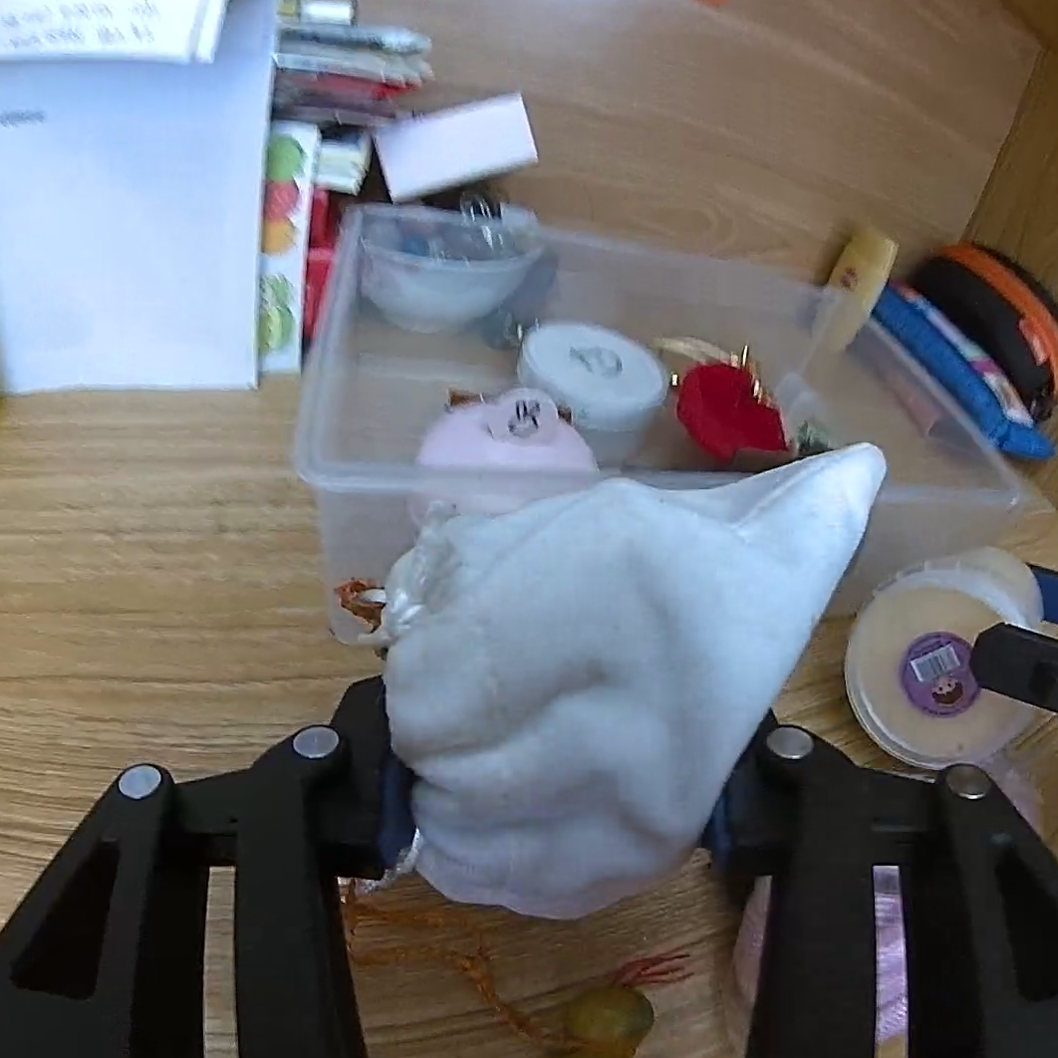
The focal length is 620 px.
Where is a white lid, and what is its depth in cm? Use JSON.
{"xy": [592, 369], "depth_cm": 25.1}
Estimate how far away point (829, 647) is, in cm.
21.3
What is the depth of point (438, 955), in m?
0.109
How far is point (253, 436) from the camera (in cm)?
21.6
